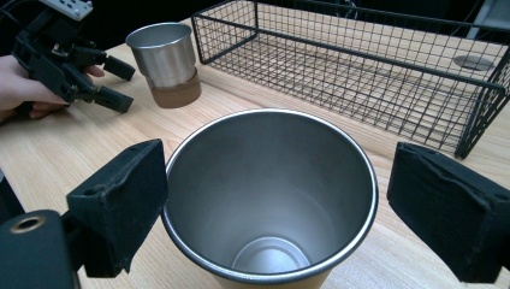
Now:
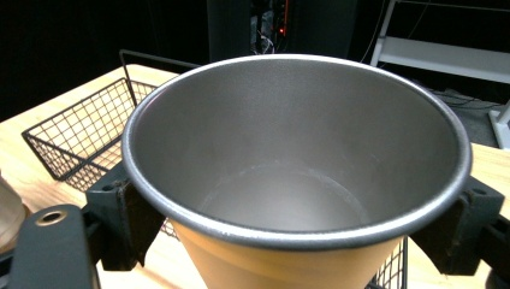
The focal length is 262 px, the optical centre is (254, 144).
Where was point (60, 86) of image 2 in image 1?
hidden
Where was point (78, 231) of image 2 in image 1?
on the gripper
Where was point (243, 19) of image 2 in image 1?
out of view
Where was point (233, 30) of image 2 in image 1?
out of view
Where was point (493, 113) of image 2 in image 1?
out of view
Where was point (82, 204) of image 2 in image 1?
[222, 76]
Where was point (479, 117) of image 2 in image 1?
out of view
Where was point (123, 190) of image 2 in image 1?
on the gripper
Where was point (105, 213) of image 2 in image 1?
on the gripper
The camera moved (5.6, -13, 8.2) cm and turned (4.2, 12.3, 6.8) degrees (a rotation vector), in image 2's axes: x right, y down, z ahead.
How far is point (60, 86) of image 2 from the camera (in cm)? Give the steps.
Match in image 1: hidden, so can't triangulate
Estimated depth ≈ 109.7 cm
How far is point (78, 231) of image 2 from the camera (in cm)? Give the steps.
Match in image 1: it moves with the camera, so can't triangulate
Estimated depth ≈ 5.5 cm
